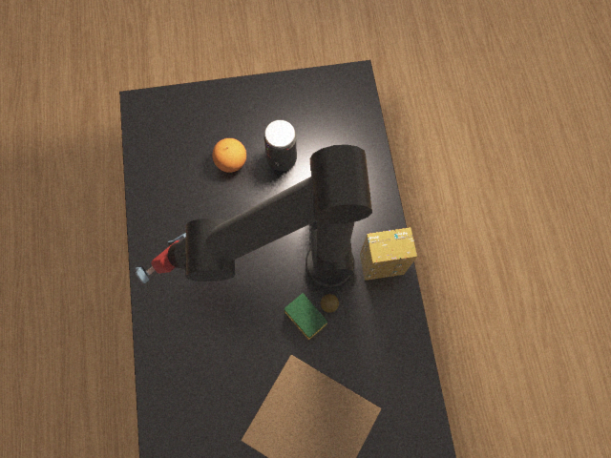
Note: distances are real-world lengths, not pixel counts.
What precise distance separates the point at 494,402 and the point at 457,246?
54.5 centimetres

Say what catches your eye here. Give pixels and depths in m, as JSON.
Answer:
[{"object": "box", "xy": [310, 417], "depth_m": 1.165}, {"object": "sponge", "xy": [305, 316], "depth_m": 1.269}]

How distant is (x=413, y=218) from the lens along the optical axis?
2.06 m

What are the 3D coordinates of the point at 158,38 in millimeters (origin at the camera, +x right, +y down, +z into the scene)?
(-606, -782, 2296)

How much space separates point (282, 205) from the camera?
886 mm

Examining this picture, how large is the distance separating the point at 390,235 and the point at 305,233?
0.25m

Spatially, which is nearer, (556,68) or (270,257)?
(270,257)

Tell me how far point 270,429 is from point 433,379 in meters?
0.39

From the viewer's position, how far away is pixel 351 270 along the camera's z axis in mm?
1202

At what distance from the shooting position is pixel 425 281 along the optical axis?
1.99 meters

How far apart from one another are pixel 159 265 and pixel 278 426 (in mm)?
414

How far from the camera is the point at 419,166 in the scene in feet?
6.98

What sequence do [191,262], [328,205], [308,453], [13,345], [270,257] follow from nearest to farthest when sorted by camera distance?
[328,205] → [191,262] → [308,453] → [270,257] → [13,345]

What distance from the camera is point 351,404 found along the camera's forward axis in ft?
3.85

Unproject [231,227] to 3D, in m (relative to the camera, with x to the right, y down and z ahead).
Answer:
(-0.126, -0.002, 0.949)

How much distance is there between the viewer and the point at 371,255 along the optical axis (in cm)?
118.3

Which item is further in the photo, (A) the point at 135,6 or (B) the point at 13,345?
(A) the point at 135,6

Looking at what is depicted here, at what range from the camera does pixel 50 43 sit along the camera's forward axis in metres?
2.29
